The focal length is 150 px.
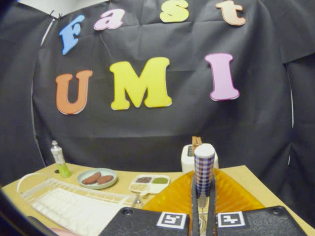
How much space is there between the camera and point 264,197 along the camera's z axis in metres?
0.34

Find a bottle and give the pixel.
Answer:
[60, 158]

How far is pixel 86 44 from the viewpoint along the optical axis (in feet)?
2.87

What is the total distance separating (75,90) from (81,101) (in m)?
0.10

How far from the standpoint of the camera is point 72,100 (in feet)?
2.96

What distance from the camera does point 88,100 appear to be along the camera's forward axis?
890 millimetres

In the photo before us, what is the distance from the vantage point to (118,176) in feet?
2.34

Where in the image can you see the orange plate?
[175,196]

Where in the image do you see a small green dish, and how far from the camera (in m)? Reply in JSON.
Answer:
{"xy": [97, 178], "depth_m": 0.647}

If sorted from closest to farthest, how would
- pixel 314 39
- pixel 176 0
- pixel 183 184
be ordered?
1. pixel 183 184
2. pixel 314 39
3. pixel 176 0

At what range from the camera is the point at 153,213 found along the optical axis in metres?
0.07

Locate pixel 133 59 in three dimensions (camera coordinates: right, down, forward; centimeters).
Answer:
(-15.8, -38.4, 84.6)

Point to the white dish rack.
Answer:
[75, 207]

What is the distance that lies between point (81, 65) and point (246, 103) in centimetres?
107.8

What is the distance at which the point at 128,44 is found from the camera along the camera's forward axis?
843 mm

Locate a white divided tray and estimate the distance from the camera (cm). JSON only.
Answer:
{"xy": [150, 182], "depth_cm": 61.3}

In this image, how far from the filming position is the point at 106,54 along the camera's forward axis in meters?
0.86

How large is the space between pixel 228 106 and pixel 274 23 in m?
0.77

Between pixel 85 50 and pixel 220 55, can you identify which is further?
pixel 85 50

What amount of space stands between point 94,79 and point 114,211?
804mm

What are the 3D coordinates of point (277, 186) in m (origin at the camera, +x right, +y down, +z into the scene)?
(0.767, 0.578, 0.713)

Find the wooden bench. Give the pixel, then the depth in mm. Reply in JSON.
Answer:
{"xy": [257, 182], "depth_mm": 451}

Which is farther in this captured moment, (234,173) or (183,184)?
(234,173)
